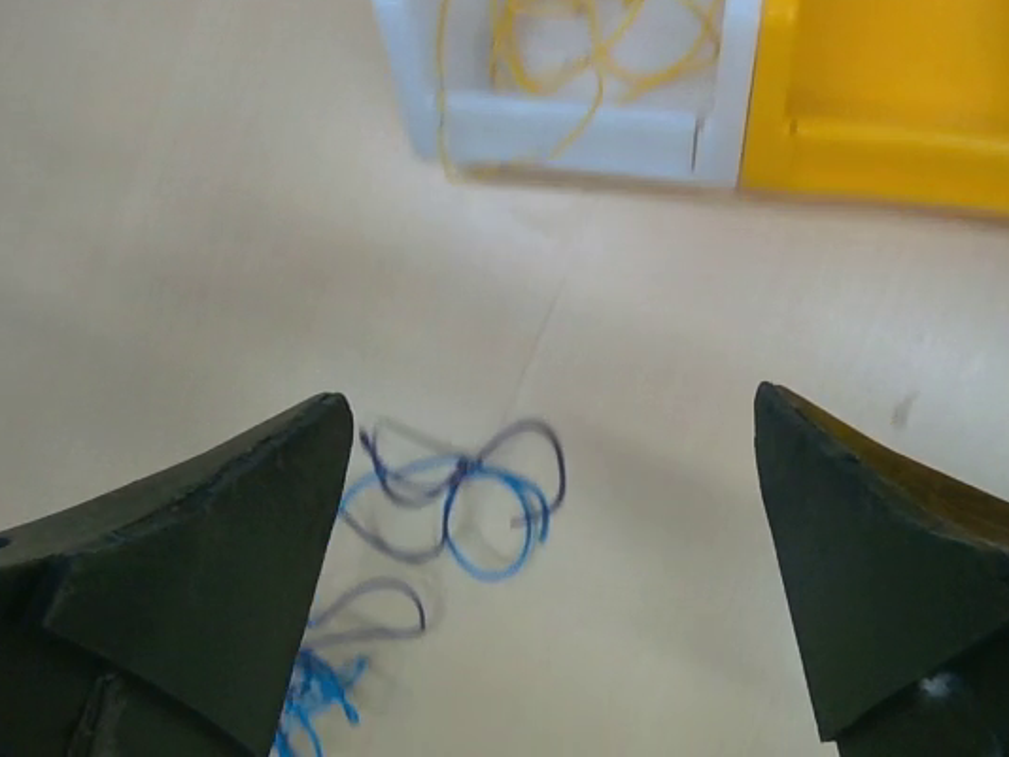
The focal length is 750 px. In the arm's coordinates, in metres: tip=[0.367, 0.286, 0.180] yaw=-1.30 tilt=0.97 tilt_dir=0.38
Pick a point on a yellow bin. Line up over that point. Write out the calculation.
Yellow bin: pixel (970, 44)
Where the gripper would land: (627, 388)
Error right in the image ≈ 0.132 m
Error up in the image ≈ 0.127 m
Image right, in the arm's axes = (cos(yaw), sin(yaw)) = (cos(-1.30), sin(-1.30)) = (0.267, -0.964)
Image up, in the arm's axes = (-sin(yaw), cos(yaw)) = (0.964, 0.267)
Move = error right · image right + error up · image up = 0.132 · (0.267, -0.964) + 0.127 · (0.964, 0.267) = (0.158, -0.093) m
Target = tip + move = (0.367, 0.286) + (0.158, -0.093) = (0.525, 0.193) m
Distance to move = √(0.158² + (-0.093)²) = 0.183 m
Lined up before moving (within 0.02 m)? 0.183 ≥ 0.02, so no
